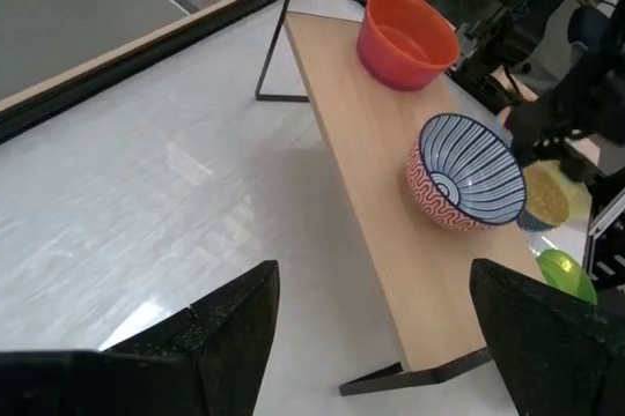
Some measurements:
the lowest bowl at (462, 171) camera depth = 379 mm
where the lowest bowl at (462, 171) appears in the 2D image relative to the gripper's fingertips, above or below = above
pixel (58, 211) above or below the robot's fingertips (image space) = above
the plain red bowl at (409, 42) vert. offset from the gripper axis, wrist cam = 95 mm up
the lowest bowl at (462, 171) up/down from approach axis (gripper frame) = 35 mm down
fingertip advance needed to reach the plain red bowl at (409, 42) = 399 mm
